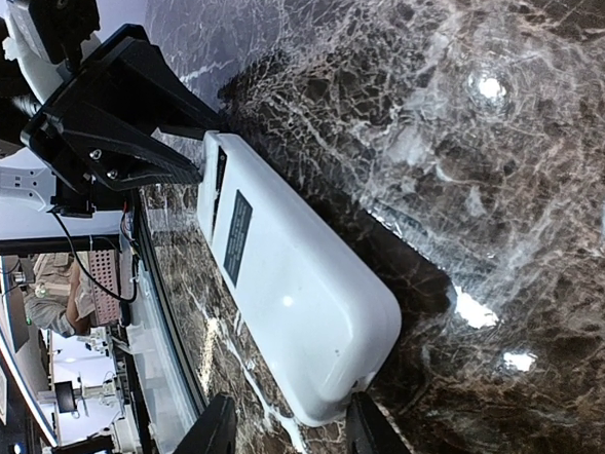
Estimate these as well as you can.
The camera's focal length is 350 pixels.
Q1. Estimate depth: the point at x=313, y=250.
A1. 3.8 inches

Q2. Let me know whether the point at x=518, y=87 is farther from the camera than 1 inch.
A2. Yes

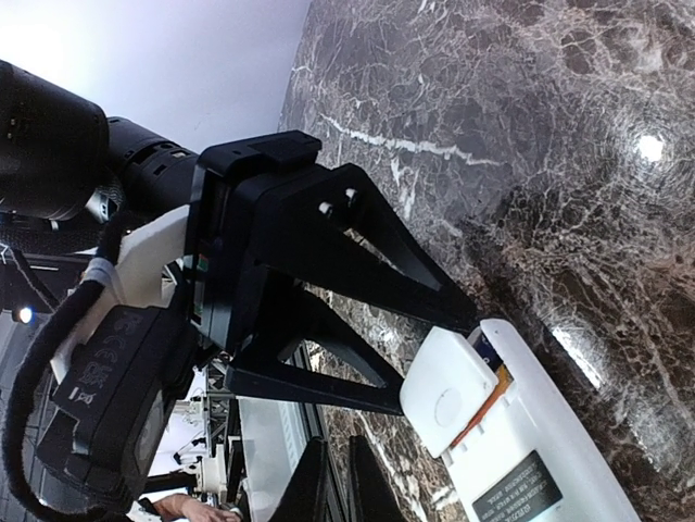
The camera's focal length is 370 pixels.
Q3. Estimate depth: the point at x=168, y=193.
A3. 5.4 inches

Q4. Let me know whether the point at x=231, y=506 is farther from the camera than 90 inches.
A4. No

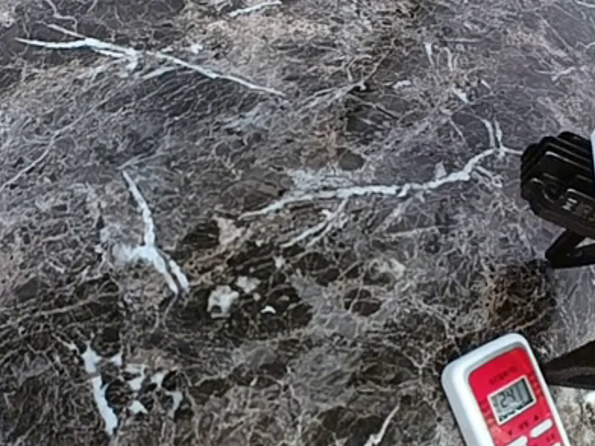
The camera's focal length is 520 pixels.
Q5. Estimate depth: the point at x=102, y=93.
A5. 10.8 inches

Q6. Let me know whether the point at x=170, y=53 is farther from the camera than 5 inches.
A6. Yes

